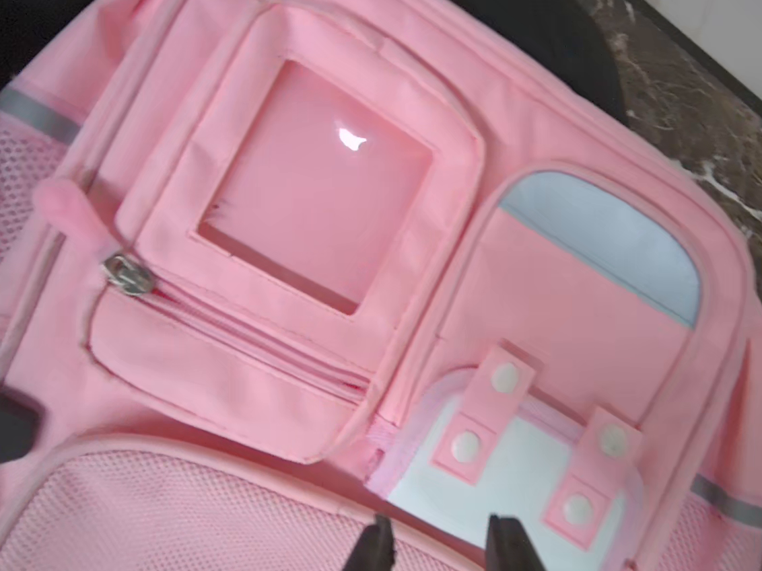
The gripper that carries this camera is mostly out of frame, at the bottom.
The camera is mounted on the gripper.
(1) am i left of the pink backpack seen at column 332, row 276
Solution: no
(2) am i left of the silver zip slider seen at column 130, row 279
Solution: no
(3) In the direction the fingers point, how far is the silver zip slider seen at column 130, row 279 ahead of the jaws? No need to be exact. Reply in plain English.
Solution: Projected onto the approach axis, the distance from the fingertips to the silver zip slider seen at column 130, row 279 comes to 8 centimeters.
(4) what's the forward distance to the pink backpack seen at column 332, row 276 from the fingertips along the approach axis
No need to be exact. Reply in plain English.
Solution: Along the gripper's pointing direction, the pink backpack seen at column 332, row 276 lies ahead of the fingertips by 11 centimeters.
